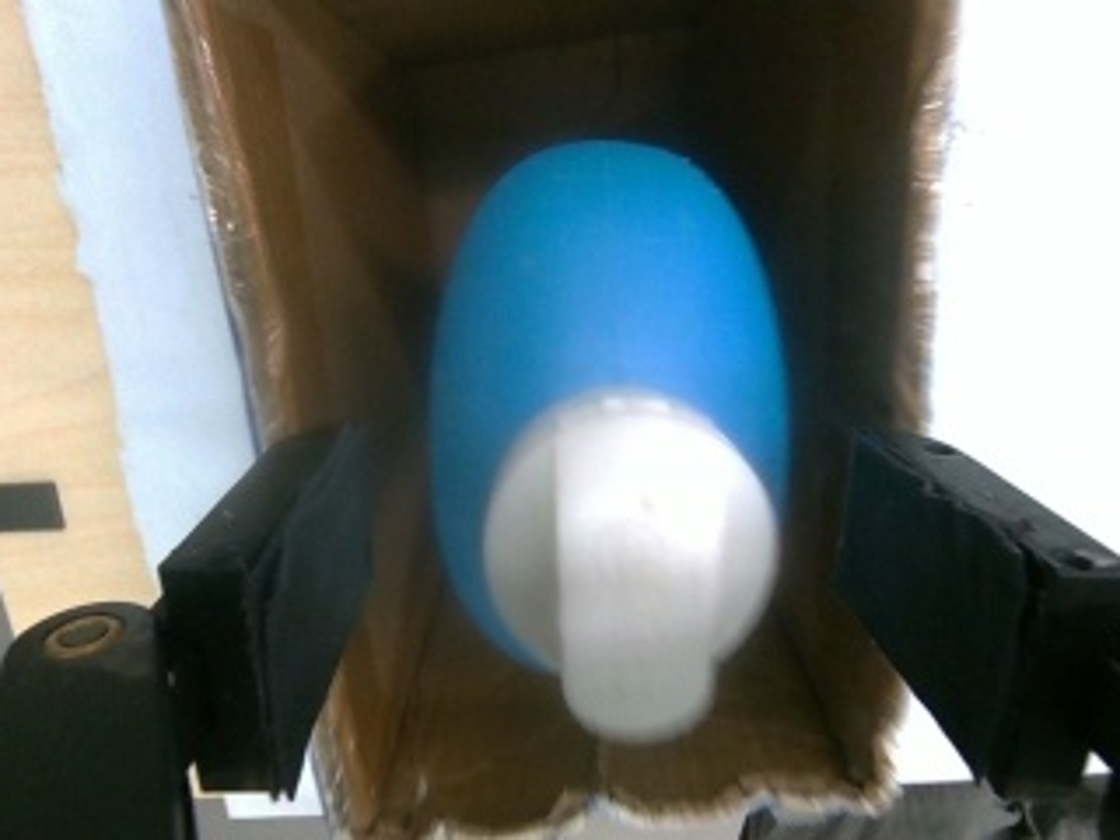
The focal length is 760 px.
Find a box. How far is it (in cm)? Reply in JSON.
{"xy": [372, 103], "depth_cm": 19.1}
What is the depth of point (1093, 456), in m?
0.277
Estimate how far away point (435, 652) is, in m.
0.176
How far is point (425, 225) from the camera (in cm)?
24.5
